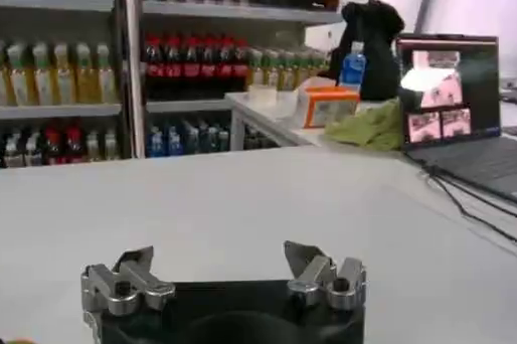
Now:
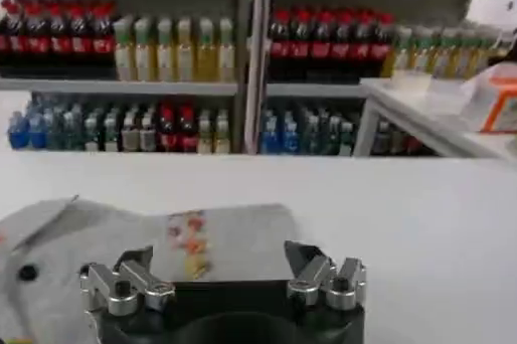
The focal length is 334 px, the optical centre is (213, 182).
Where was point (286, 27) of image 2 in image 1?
[158, 51]
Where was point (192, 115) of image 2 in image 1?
[79, 136]
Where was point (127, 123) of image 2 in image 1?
[9, 149]
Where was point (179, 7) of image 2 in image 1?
[54, 33]
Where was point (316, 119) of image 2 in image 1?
[196, 130]
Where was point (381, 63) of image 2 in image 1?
[243, 80]
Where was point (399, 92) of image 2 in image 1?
[255, 102]
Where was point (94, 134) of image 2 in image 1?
out of view
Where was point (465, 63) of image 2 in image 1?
[305, 78]
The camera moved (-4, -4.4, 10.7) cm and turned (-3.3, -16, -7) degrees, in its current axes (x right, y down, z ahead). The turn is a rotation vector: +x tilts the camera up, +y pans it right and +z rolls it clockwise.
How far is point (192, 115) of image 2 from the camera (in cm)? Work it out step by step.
In image 1: (79, 136)
Lens distortion: small
Corrected for the turn = (79, 136) rotated by (3.3, 16, 7) degrees = (185, 110)
Parallax in x = 185 − 192 = -7 px, too small to triangulate
Estimated depth ≈ 126.8 cm
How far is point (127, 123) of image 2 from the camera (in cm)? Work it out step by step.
In image 1: (9, 149)
Lens distortion: small
Corrected for the turn = (9, 149) rotated by (3.3, 16, 7) degrees = (125, 117)
Parallax in y = 117 − 123 = -6 px, too small to triangulate
Estimated depth ≈ 125.2 cm
